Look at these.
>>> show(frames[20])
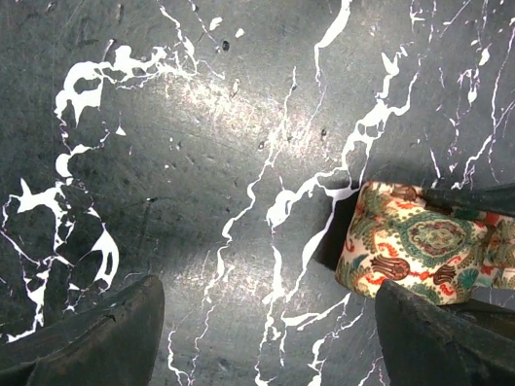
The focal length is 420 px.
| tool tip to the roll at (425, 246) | 9.0 cm |
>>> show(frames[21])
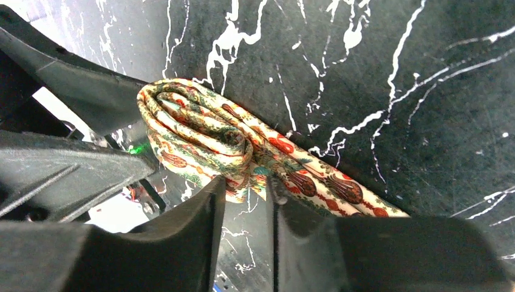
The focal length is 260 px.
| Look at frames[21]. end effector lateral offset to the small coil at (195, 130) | Left by 2.7 cm |
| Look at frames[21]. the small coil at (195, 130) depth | 14.7 cm |
